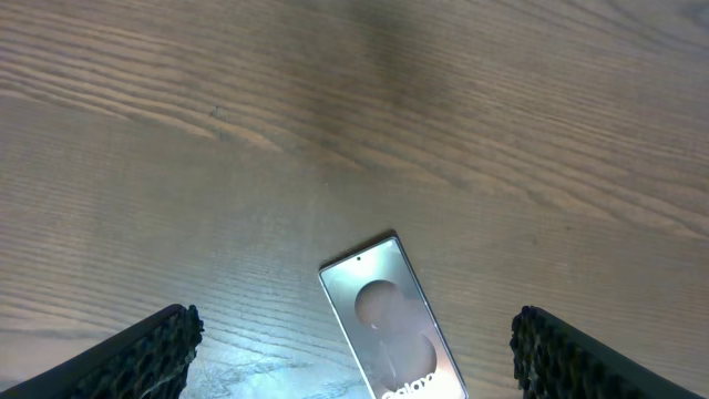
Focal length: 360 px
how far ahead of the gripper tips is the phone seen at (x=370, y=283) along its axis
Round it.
About 19 cm
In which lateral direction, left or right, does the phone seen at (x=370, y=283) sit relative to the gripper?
Right
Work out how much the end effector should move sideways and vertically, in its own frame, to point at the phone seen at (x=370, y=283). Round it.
Right 1 cm; down 14 cm
